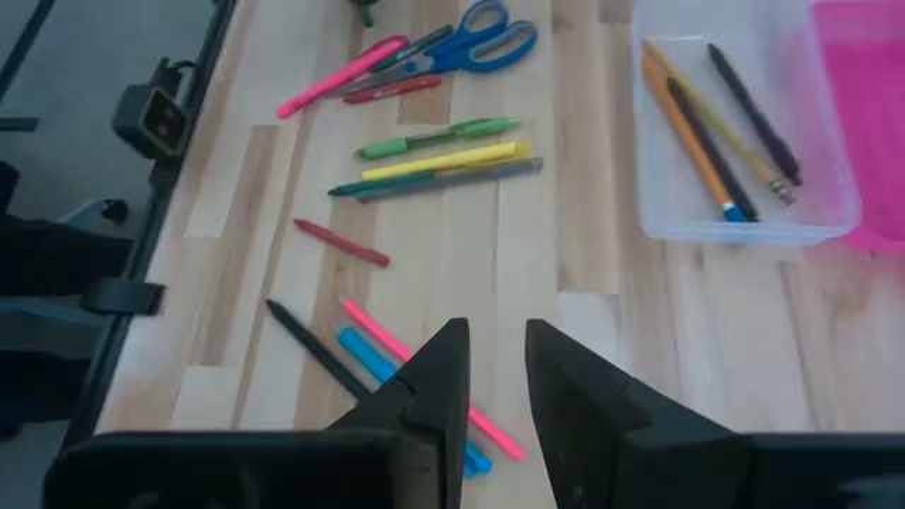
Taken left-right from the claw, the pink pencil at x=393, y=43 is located 2.6 inches to the left.
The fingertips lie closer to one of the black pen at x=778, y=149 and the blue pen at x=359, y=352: the blue pen.
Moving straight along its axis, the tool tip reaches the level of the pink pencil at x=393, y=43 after 14.4 inches.
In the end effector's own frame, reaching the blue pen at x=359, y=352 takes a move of 3.0 inches to the left, 4.6 inches down and 7.0 inches forward.
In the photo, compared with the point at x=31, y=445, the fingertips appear higher.
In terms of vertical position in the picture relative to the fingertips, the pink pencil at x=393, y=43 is further up.
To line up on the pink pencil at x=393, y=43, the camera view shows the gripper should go up.
